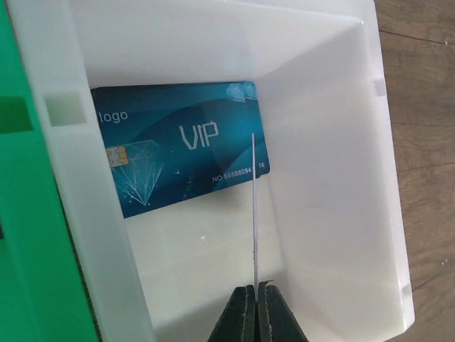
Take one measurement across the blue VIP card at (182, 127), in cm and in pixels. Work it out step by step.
Real size ≈ 5.6 cm
Edge pixels: (172, 85), (199, 195)
Apparent size = √((199 − 172)² + (195 − 85)²) = 113 px
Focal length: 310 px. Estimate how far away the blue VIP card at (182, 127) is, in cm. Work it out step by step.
Distance = focal length × real size / apparent size = 310 × 5.6 / 113 = 15.4 cm
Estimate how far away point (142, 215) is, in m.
0.146
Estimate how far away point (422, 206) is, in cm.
29.2
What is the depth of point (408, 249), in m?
0.279
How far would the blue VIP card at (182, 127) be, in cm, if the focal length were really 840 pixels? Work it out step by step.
Distance = focal length × real size / apparent size = 840 × 5.6 / 113 = 41.6 cm
